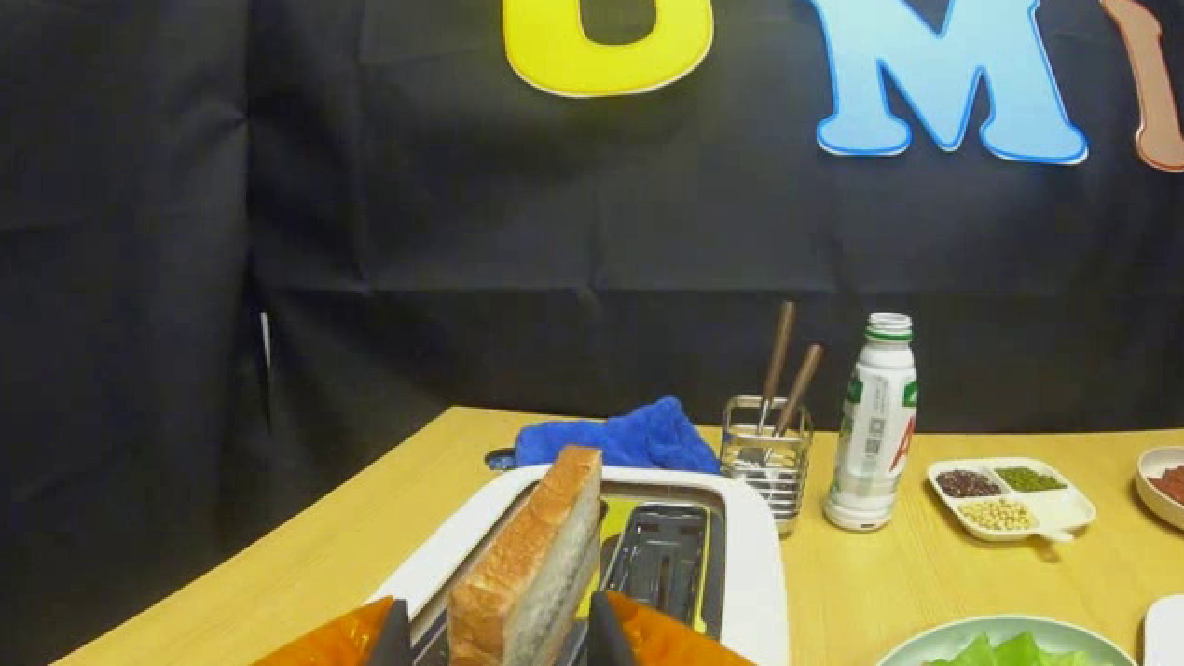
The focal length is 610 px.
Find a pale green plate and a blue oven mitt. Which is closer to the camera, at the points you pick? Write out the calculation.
Pale green plate: at (940, 642), depth ≈ 26.3 cm
Blue oven mitt: at (649, 437), depth ≈ 53.7 cm
Compare the depths: 26.3 < 53.7
Closer: pale green plate
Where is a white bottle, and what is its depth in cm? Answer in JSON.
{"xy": [882, 390], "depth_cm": 41.9}
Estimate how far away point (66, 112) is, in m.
0.640
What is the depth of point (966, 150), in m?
0.525
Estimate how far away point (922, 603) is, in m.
0.337
